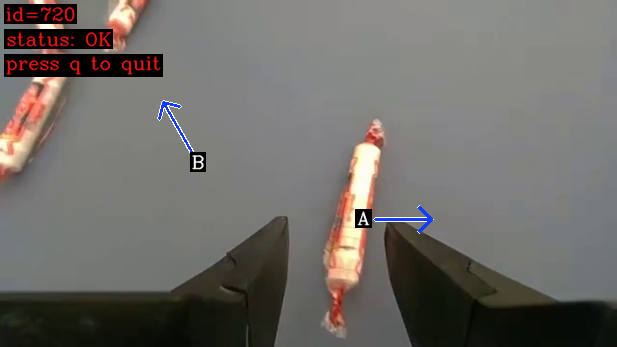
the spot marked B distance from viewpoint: 174 mm.
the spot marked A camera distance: 139 mm.
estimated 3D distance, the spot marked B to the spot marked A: 153 mm.
